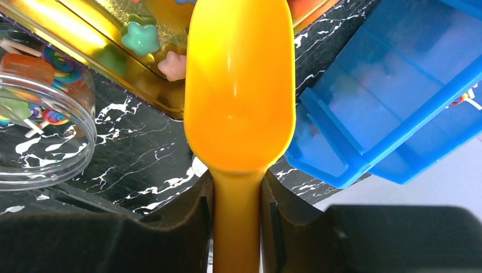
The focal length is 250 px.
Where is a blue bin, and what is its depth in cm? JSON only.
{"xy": [377, 126], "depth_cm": 21.2}
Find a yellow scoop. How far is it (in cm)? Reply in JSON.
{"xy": [240, 71], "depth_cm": 14.0}
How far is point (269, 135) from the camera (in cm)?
12.7
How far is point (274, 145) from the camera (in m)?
0.123
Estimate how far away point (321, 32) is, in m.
0.229
